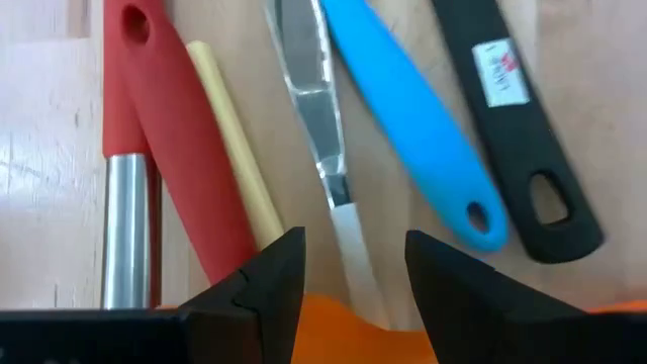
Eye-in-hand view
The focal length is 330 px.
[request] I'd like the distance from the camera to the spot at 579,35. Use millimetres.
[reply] around 118 millimetres
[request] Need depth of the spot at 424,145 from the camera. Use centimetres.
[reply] around 11.3 centimetres
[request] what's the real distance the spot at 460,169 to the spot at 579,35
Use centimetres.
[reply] around 6.8 centimetres
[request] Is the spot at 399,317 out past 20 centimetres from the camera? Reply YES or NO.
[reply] NO
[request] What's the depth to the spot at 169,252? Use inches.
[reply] around 5.3 inches
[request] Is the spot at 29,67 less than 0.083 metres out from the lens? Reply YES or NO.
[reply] NO
